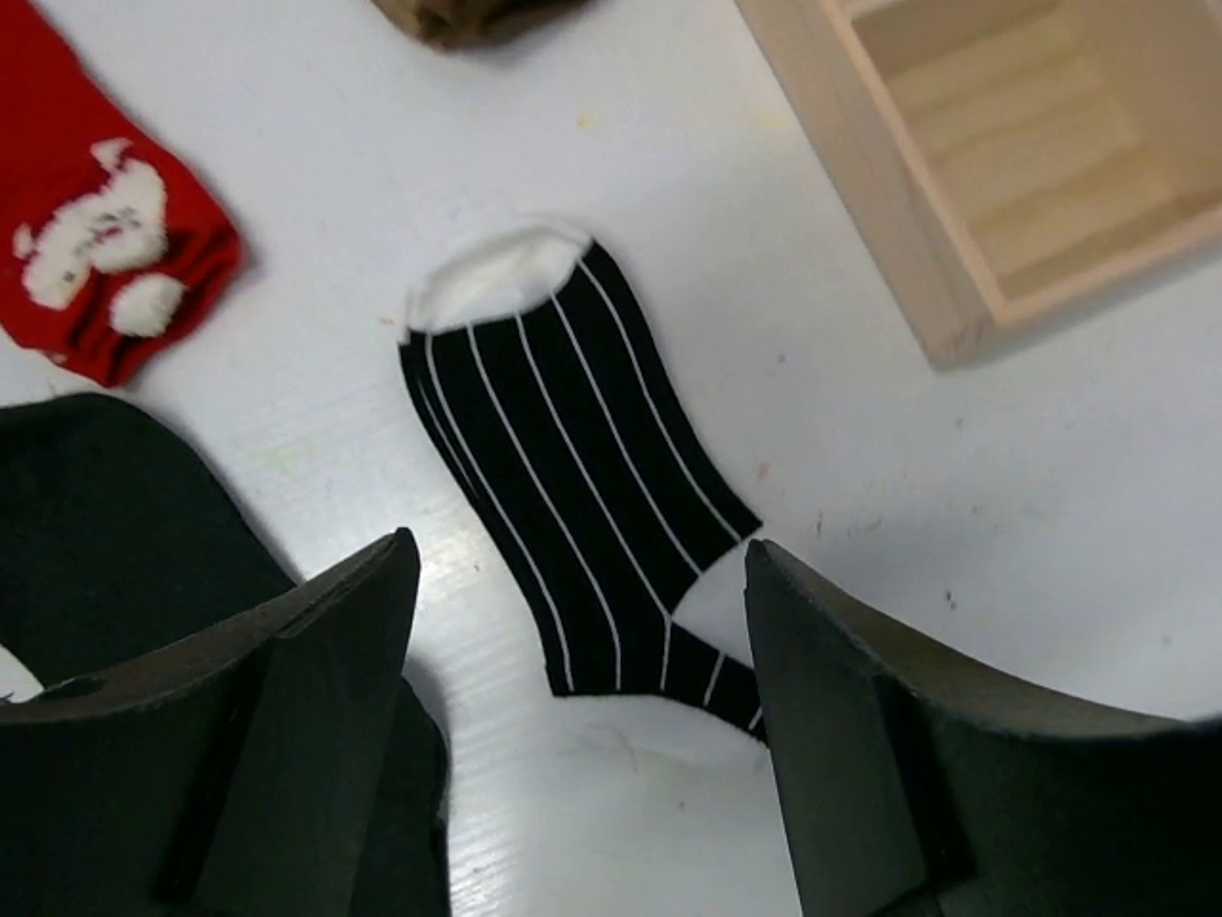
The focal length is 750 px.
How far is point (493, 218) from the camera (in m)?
0.28
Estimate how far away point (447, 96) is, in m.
0.29
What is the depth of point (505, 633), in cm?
26.0
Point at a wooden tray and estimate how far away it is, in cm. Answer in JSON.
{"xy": [1020, 151], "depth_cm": 27.8}
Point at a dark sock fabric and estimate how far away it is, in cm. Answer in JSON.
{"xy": [548, 409], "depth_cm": 26.1}
